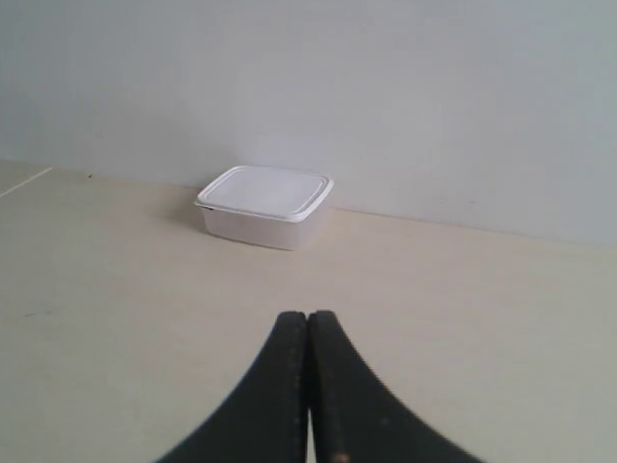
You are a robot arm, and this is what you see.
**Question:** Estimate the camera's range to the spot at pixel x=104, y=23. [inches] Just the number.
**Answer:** 29.7

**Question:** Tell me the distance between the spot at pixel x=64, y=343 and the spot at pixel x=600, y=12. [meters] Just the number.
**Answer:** 0.680

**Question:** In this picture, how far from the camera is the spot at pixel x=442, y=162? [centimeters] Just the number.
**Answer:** 66.5

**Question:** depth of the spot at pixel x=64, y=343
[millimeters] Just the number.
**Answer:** 592

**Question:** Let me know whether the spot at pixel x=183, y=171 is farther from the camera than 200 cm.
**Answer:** No

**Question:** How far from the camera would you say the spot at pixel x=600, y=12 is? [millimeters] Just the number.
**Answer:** 495

